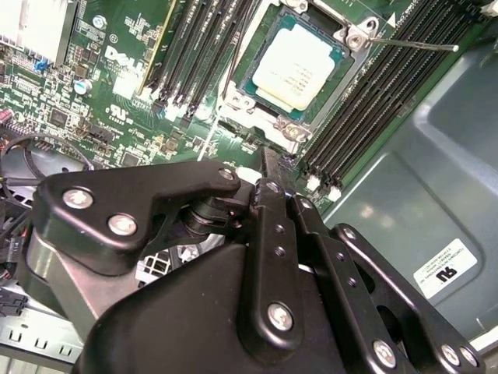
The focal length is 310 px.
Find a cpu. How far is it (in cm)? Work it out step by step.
Position in the image: (296, 67)
Endpoints: (266, 50), (324, 84)
Size in pixels = √((324 − 266)² + (84 − 50)²) = 67 px
Physical size ≈ 4.4 cm
Depth = focal length × physical size ÷ size in pixels = 310 × 4.4 ÷ 67 = 20.4 cm
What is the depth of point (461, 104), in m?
0.190
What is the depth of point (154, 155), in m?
0.241
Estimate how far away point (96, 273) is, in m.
0.066
